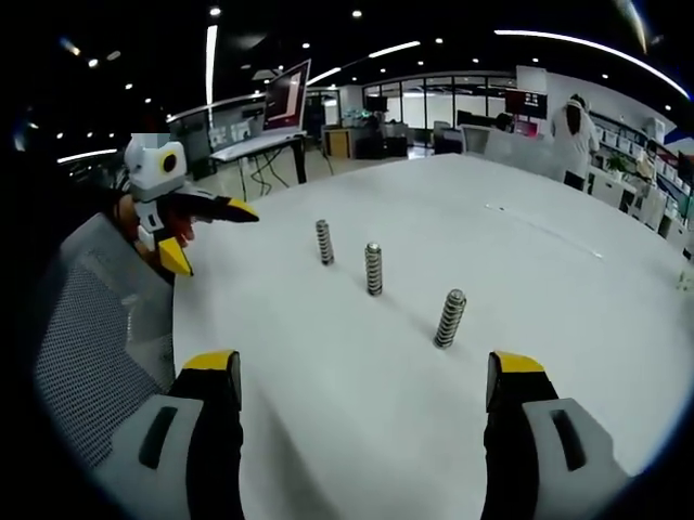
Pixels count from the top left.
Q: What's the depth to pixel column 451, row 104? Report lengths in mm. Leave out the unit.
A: 4214
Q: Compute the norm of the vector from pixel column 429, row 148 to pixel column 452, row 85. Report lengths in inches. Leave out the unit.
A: 71.4
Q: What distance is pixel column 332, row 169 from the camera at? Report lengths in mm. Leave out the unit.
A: 3704
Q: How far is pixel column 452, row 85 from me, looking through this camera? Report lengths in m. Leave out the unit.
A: 3.925
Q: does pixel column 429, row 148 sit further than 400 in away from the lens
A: no
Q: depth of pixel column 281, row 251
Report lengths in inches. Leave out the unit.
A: 13.1
